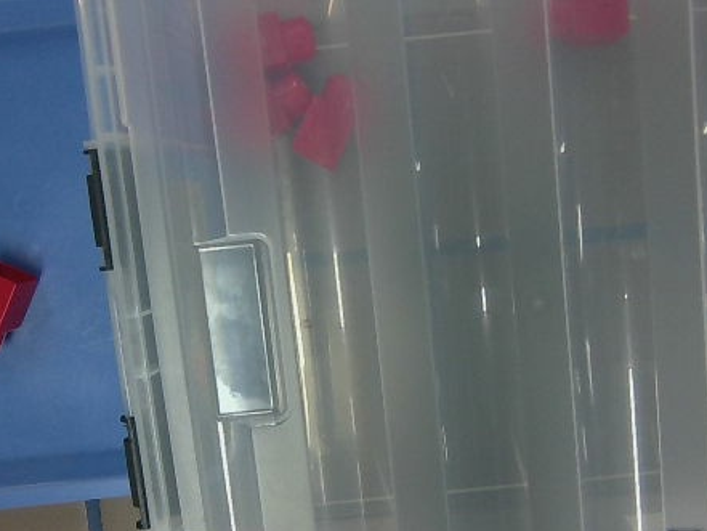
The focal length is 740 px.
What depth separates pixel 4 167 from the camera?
19.11 inches

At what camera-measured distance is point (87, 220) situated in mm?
487

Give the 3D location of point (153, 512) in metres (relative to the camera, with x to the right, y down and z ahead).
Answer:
(-0.079, 0.097, 0.292)

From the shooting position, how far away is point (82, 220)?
19.17 inches

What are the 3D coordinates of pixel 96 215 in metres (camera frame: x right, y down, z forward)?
(-0.098, -0.019, 0.289)

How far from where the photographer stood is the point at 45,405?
50.0 cm

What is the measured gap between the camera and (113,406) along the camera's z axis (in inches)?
19.65

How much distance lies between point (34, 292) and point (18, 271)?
17mm

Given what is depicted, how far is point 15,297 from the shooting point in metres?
0.473

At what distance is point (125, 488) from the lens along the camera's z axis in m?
0.478

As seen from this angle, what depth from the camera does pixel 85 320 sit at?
49.4 centimetres

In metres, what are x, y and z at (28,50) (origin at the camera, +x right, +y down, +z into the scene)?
(-0.204, -0.135, 0.476)

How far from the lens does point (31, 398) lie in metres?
0.500
